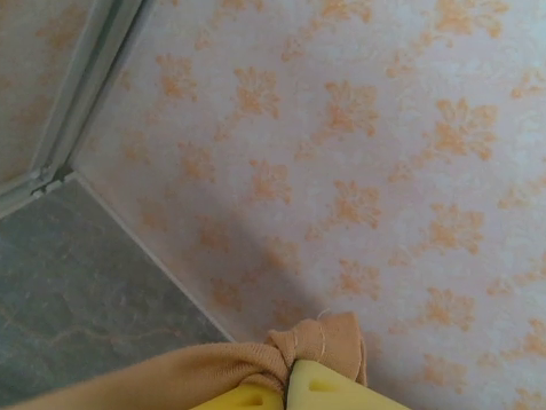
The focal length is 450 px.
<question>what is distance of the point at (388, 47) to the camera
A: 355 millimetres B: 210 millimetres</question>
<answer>A: 355 millimetres</answer>
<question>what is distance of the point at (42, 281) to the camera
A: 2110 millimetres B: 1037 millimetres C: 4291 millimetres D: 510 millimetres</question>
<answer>D: 510 millimetres</answer>
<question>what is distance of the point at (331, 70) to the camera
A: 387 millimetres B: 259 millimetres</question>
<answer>A: 387 millimetres</answer>
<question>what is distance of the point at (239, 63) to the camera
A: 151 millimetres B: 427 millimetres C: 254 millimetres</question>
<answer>B: 427 millimetres</answer>
